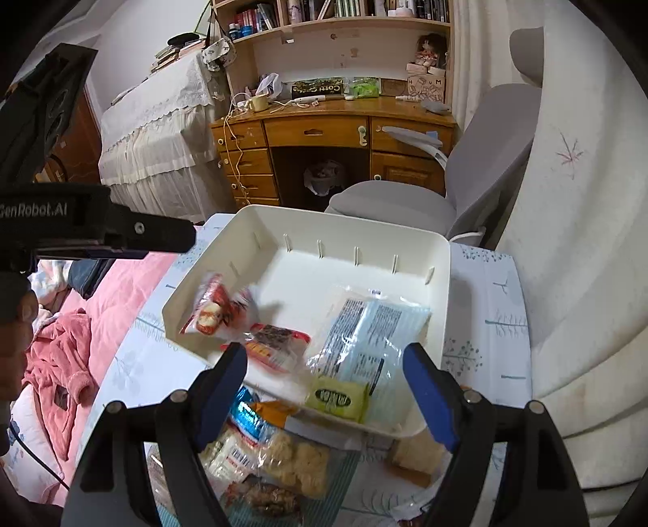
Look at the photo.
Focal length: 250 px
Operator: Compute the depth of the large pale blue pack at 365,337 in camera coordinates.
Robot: In camera coordinates, the large pale blue pack at 365,337 has a depth of 27.1 cm.
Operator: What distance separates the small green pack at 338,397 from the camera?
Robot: The distance from the camera to the small green pack at 338,397 is 23.5 cm.
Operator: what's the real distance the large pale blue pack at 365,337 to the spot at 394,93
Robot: Straight-line distance, the large pale blue pack at 365,337 to the spot at 394,93: 138.3 cm.
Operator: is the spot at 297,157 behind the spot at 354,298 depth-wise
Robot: Yes
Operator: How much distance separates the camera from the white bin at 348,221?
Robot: Relative to the camera, the white bin at 348,221 sits at a depth of 33.0 cm.
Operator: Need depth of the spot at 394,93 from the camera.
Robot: Along the camera's viewing axis, the spot at 394,93 is 105.1 cm out.
